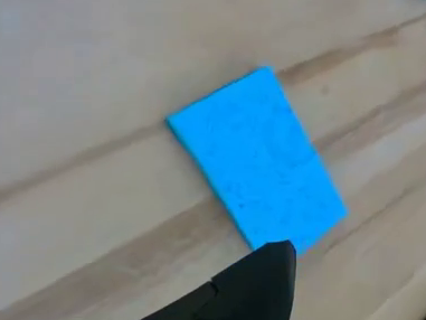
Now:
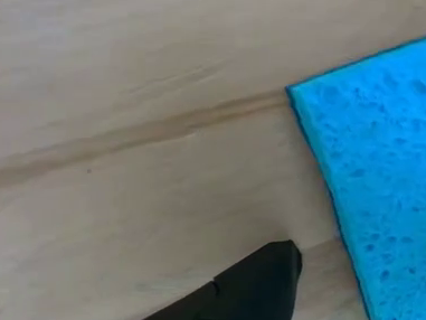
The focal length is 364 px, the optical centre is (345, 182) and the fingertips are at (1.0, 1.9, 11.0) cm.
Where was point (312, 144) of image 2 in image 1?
[187, 148]
